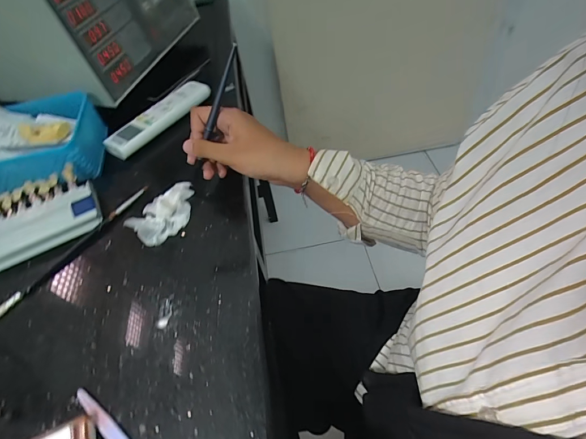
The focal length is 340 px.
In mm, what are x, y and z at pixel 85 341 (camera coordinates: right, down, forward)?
(-174, 103, 289)

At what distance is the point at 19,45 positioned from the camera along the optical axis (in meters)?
0.460

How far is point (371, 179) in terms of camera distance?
14.24 inches

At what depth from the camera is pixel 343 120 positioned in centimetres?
131.4

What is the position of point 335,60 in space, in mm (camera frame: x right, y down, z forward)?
(117, -431, 905)

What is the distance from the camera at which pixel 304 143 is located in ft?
4.897

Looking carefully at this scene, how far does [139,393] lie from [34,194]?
267 millimetres

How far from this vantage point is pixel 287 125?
1357 mm

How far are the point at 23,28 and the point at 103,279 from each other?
359mm

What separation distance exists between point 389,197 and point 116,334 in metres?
0.295

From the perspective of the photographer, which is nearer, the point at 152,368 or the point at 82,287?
the point at 152,368

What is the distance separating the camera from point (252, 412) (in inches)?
9.53

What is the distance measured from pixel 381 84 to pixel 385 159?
0.466 m

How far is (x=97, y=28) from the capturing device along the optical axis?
1.583 ft

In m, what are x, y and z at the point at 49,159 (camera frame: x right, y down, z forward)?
(-0.288, -0.071, 0.407)

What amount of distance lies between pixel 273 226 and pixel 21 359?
3.412 feet

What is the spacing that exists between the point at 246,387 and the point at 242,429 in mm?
27

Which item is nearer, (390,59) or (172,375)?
(172,375)

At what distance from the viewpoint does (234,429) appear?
237 millimetres

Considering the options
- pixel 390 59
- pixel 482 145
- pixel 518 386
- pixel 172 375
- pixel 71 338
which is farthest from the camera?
pixel 390 59

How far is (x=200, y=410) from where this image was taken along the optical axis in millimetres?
247

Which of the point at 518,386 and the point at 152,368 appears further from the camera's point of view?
the point at 152,368

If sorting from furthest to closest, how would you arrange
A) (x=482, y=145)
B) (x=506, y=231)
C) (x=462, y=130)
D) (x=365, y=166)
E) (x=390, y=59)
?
(x=462, y=130) > (x=390, y=59) > (x=365, y=166) > (x=482, y=145) > (x=506, y=231)
